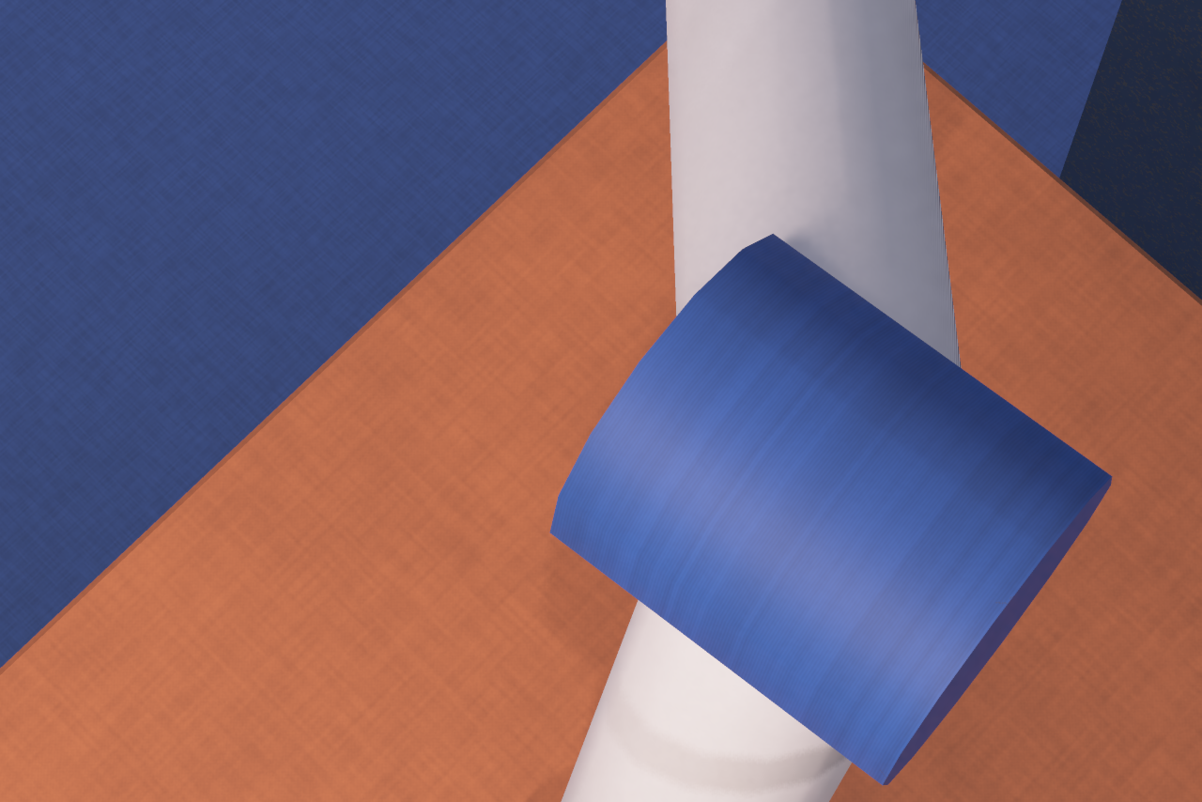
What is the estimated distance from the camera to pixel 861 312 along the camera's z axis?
1.232 ft

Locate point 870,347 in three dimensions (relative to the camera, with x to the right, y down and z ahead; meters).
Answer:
(0.035, -0.007, 0.368)

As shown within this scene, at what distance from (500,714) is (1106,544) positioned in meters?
0.153

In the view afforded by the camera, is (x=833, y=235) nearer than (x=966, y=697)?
Yes

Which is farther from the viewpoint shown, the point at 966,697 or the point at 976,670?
the point at 966,697

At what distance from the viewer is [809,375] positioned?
36.2cm

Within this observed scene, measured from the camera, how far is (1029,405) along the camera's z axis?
0.695m

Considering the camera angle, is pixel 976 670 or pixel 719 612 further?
pixel 976 670

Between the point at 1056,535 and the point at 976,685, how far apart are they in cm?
32.3

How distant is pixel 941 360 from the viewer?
0.375 meters

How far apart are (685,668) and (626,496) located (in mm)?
39

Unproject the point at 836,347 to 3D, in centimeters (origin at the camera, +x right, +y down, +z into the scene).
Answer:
(3.1, -0.7, 36.6)

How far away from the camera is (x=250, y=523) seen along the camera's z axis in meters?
0.689

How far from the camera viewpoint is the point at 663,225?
71.1 cm

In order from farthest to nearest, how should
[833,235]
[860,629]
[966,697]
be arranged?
[966,697], [833,235], [860,629]

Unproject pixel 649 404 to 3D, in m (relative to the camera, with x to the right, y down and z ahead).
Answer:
(0.006, 0.000, 0.363)

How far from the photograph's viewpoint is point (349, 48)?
143.2 centimetres

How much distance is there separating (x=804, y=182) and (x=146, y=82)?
1.071 meters

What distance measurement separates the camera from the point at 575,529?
377 mm

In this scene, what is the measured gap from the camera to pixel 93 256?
1.399 metres

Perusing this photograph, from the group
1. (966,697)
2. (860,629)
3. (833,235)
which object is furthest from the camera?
(966,697)

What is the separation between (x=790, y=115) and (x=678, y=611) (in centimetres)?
7.9
